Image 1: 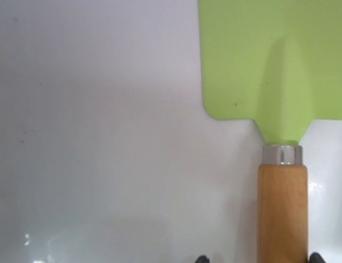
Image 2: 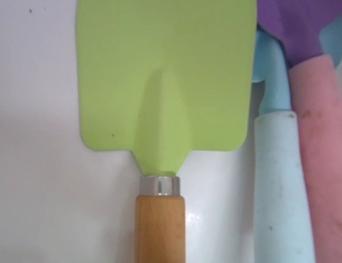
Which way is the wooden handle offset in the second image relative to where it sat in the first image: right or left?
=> Left.
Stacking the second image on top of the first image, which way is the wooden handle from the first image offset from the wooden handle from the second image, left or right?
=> Right.
